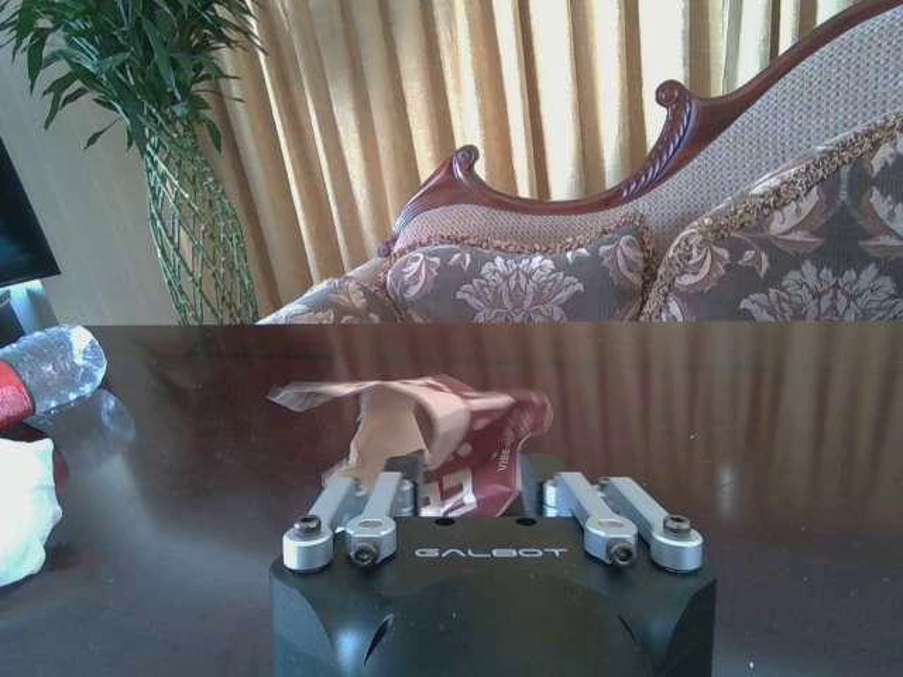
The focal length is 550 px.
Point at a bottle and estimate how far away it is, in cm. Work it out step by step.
Position in the image: (51, 367)
Endpoints: (31, 335), (58, 405)
Apparent span = √((58 - 31)² + (405 - 335)²) = 75 px
Actual span ≈ 5.8 cm
Distance = focal length · actual span / apparent span = 550 · 5.8 / 75 = 42.5 cm
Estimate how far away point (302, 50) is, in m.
2.250
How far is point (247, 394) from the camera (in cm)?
40.5
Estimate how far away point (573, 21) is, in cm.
183.5
